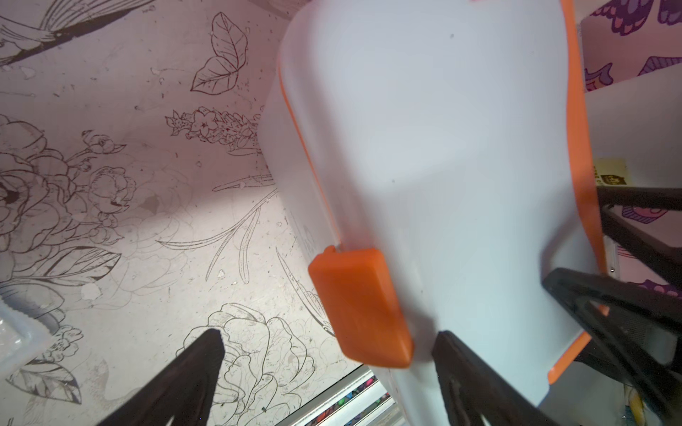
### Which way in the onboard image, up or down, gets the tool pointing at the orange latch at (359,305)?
up

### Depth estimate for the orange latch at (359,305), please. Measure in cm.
9.0 centimetres

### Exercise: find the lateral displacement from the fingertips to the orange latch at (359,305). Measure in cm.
right 1.1 centimetres

